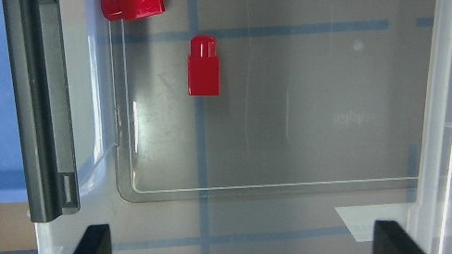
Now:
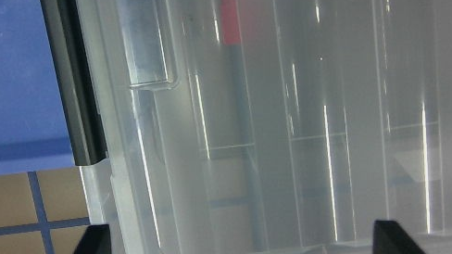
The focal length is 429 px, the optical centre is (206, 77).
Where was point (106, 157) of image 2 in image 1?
[61, 213]
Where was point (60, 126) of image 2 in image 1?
[18, 160]
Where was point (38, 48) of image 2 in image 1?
[4, 81]
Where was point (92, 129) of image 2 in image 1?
[50, 187]
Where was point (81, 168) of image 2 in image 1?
[36, 224]
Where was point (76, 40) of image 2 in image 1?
[42, 101]
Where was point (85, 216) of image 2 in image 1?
[37, 248]
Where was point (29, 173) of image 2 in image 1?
out of view
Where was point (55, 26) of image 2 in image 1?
[22, 87]
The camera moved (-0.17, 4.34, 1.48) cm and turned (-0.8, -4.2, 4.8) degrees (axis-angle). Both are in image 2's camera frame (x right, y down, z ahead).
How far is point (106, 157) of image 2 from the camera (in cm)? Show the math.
Same point in image 1: (61, 213)
Lens distortion: small
Corrected for the turn = (61, 213) rotated by (0.8, 4.2, -4.8) degrees = (107, 214)
Parallax in y = 214 − 157 = 57 px
Pixels from centre = 214 − 77 = 137 px
Depth = (focal length × move down − pixels from centre × move ahead) ÷ parallax = (429 × 4.34 − 137 × 1.48) ÷ 57 = (1861.86 − 202.76) ÷ 57 = 1659.1 ÷ 57 = 29.1 cm
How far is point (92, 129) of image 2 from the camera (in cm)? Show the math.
Same point in image 1: (50, 187)
Lens distortion: small
Corrected for the turn = (50, 187) rotated by (0.8, 4.2, -4.8) degrees = (94, 189)
Parallax in y = 189 − 129 = 60 px
Pixels from centre = 189 − 77 = 112 px
Depth = (focal length × move down − pixels from centre × move ahead) ÷ parallax = (429 × 4.34 − 112 × 1.48) ÷ 60 = (1861.86 − 165.76) ÷ 60 = 1696.1 ÷ 60 = 28.3 cm
